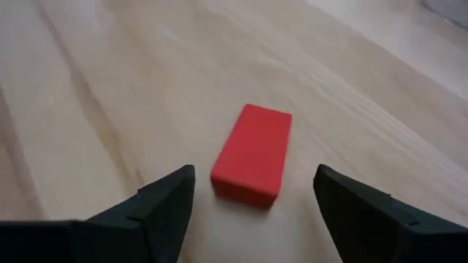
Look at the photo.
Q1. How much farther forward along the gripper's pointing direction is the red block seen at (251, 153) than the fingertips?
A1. 0.006 metres

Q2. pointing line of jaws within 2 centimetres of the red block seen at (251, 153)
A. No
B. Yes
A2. B. Yes

